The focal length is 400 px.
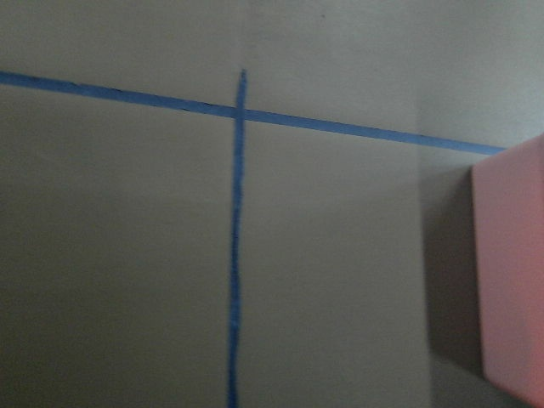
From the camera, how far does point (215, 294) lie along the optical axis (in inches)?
12.80

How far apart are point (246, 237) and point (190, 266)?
0.053m

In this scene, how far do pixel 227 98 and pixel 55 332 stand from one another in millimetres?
230

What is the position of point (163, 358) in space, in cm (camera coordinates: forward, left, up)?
(30.8, 8.5, -11.8)

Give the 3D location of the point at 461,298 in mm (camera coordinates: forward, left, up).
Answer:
(400, -192, -94)

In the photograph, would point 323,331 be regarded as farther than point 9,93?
Yes

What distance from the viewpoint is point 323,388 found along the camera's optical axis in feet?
1.124

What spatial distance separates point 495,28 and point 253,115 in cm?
32.2

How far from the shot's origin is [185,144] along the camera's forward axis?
1.090 feet

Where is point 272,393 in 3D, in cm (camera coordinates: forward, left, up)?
(32.8, 0.0, -15.5)

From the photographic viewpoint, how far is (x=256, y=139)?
0.351m

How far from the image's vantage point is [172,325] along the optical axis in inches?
12.32

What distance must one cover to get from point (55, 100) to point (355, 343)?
323mm

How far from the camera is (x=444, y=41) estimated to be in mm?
433

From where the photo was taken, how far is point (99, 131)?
12.29 inches

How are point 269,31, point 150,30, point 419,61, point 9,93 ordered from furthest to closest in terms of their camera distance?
point 419,61, point 269,31, point 150,30, point 9,93

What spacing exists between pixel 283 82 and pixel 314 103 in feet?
0.114

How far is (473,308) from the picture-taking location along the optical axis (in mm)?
403

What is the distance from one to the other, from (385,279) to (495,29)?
0.327 metres

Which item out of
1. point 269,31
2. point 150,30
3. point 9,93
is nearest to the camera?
point 9,93

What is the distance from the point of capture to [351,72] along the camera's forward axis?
392 mm

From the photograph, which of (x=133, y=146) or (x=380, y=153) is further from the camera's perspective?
(x=380, y=153)

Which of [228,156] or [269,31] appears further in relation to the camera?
[269,31]
